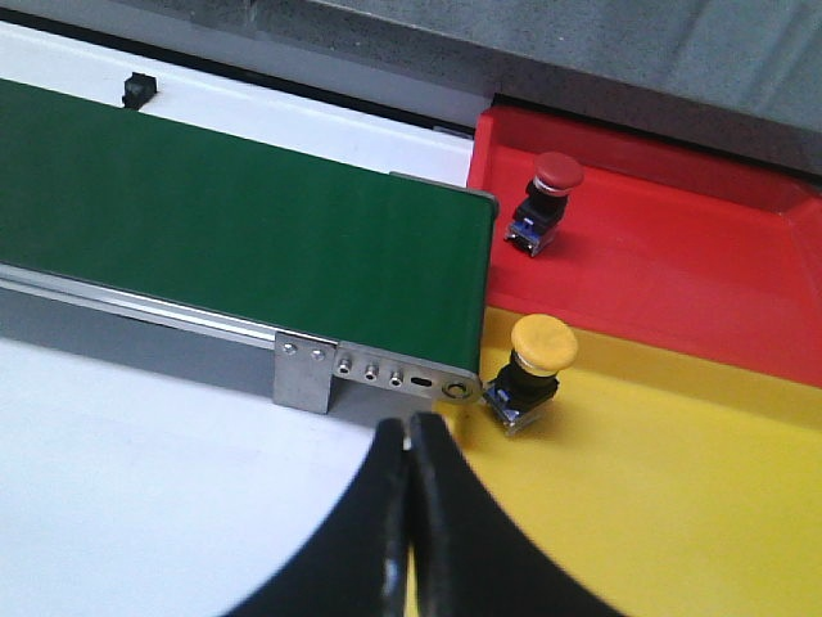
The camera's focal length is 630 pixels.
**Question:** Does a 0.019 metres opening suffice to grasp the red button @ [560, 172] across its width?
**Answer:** no

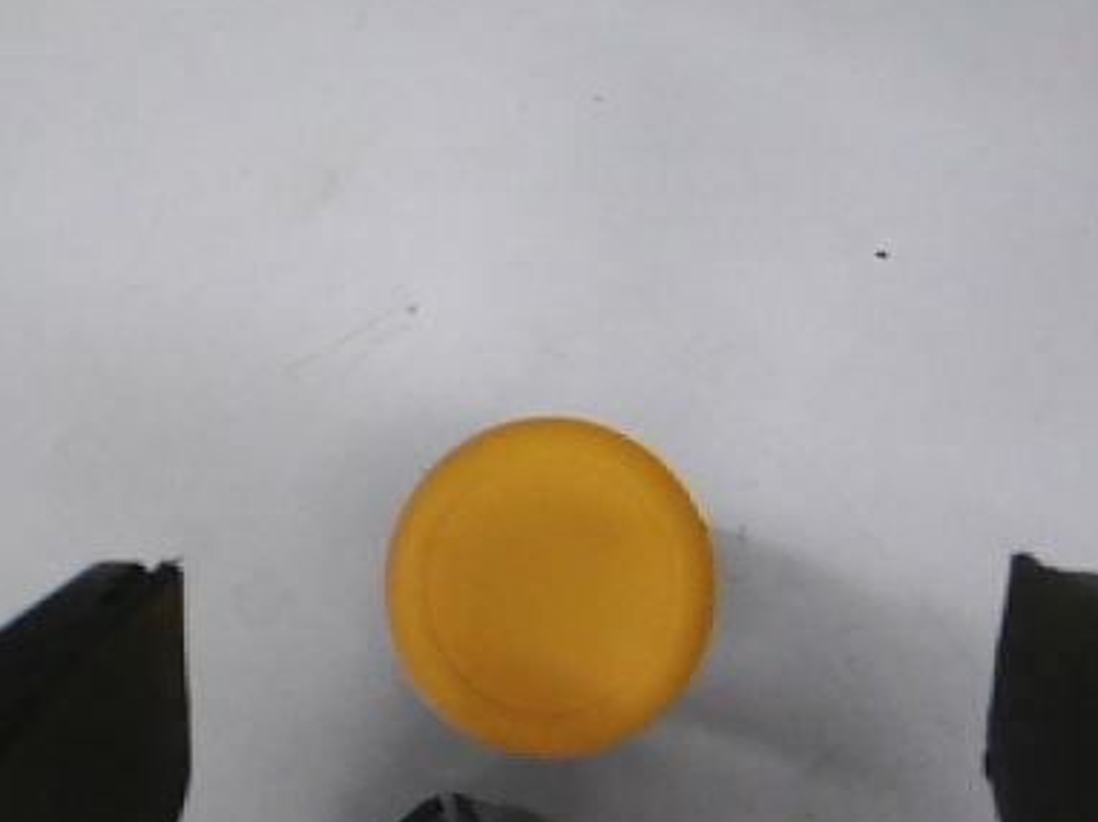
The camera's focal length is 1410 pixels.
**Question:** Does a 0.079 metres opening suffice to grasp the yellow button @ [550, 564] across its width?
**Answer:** yes

